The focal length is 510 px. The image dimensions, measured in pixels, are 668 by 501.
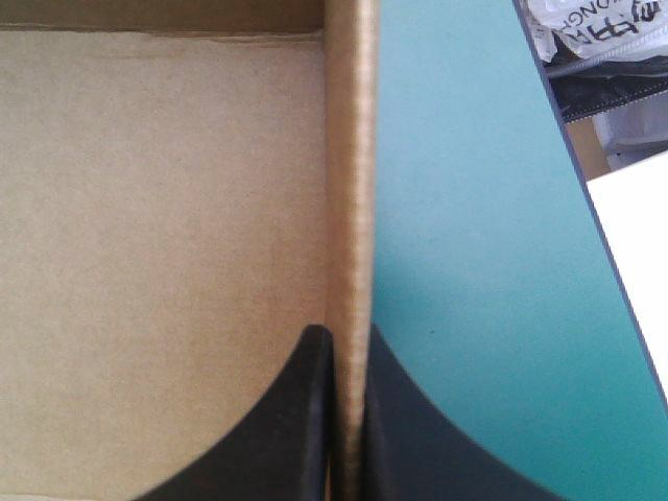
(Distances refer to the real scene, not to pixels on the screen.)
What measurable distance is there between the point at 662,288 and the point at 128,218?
0.955 ft

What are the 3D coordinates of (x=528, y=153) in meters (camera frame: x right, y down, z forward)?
(0.078, -0.029, 0.206)

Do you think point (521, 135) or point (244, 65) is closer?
point (244, 65)

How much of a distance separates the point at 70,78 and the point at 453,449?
6.53 inches

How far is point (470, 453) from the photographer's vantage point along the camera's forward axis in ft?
0.231

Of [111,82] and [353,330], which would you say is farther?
[111,82]

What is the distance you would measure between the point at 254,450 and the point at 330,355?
34mm

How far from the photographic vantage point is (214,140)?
6.86 inches

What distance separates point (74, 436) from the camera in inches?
7.14

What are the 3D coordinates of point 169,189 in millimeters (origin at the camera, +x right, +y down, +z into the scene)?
(-55, -12, 175)

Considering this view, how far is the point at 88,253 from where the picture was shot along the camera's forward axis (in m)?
0.176

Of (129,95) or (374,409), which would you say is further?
(129,95)

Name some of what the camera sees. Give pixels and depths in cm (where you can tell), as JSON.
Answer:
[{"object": "white bag", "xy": [585, 37]}, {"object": "tray floor", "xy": [157, 208], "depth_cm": 17.5}]

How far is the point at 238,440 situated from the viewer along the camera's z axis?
74 mm

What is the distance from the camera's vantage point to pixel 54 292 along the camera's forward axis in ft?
0.582

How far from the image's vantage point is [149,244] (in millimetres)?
176

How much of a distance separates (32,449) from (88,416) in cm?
2.3

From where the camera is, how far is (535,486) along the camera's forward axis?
6.1 centimetres
